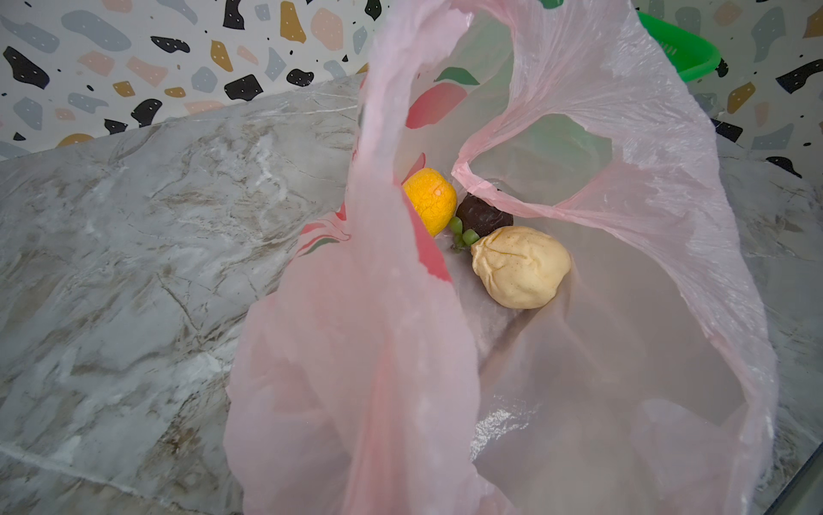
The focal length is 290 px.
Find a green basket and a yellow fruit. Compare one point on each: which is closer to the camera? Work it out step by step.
Green basket: pixel (692, 54), depth ≈ 39.2 cm
Yellow fruit: pixel (432, 195), depth ≈ 28.7 cm
Comparison: 28.7 < 39.2
Closer: yellow fruit
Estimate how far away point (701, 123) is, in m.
0.144
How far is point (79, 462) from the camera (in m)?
0.217
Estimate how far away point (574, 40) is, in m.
0.155
